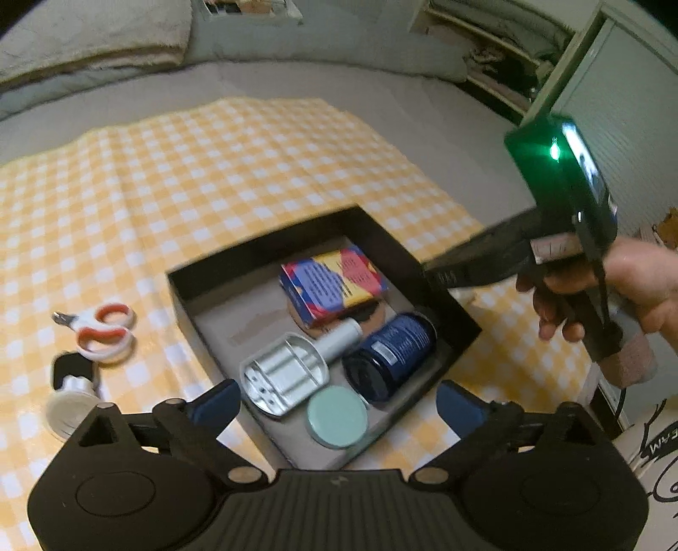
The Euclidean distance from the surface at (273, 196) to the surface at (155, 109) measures 14.8 in.
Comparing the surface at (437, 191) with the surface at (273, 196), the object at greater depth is the surface at (437, 191).
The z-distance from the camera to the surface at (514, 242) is 6.5 in.
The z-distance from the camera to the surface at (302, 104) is 23.0 in.
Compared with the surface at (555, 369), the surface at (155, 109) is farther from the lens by 4.1 in.
